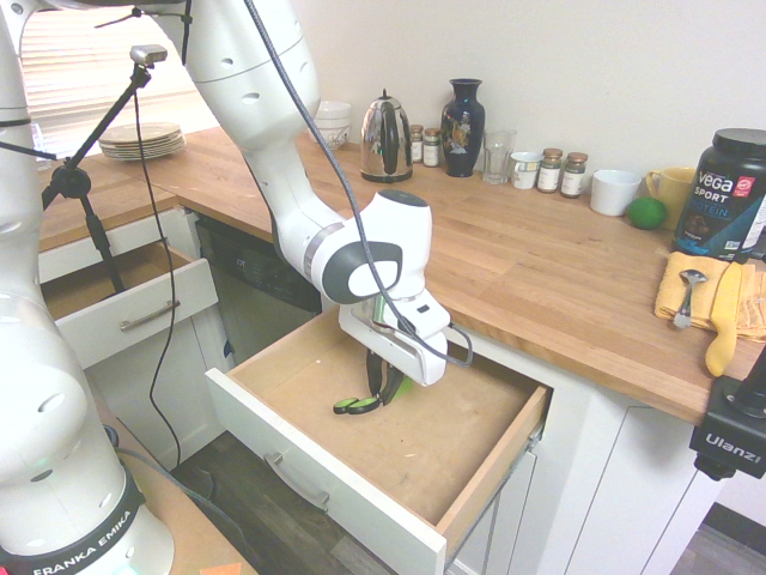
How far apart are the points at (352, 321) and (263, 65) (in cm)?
43.1
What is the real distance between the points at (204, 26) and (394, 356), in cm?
47.2
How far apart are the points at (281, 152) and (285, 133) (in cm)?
11.0
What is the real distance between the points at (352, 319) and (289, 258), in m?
0.170
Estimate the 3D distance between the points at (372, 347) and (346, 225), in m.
0.230
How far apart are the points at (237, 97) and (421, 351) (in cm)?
38.4
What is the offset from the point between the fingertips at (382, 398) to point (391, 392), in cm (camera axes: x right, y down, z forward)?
1.5, -1.6, -2.8
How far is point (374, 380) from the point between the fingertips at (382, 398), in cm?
3.9
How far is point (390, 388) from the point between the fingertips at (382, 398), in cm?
4.9
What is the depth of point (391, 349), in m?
0.681
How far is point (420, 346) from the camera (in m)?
0.623
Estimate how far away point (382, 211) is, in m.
0.568
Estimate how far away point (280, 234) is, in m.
0.610
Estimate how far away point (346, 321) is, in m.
0.745
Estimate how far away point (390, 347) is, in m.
0.682
